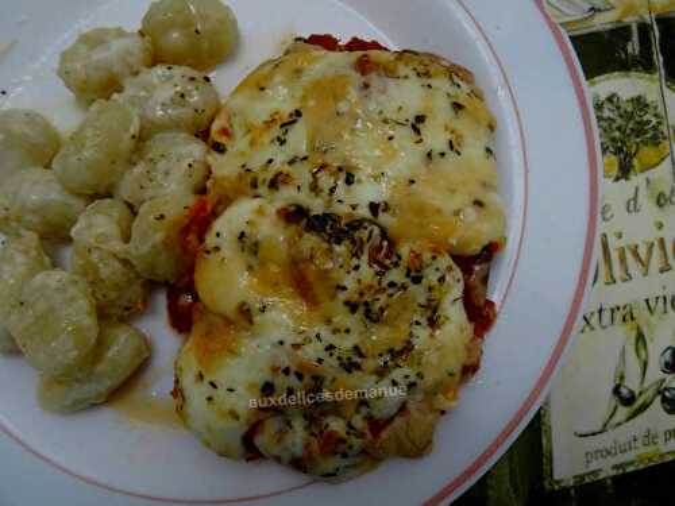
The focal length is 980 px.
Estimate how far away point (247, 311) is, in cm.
29.0
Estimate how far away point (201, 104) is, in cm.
33.1
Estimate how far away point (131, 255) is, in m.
0.315
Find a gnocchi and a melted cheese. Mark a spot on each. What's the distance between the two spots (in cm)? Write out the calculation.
Gnocchi: at (103, 370), depth ≈ 32.0 cm
Melted cheese: at (339, 254), depth ≈ 28.7 cm
Offset in the image plane ≈ 8.6 cm
Depth offset = 32.0 - 28.7 = 3.3 cm
Total distance = sqrt(offset in the image plane^2 + depth offset^2) = sqrt(8.6^2 + 3.3^2) = 9.2 cm
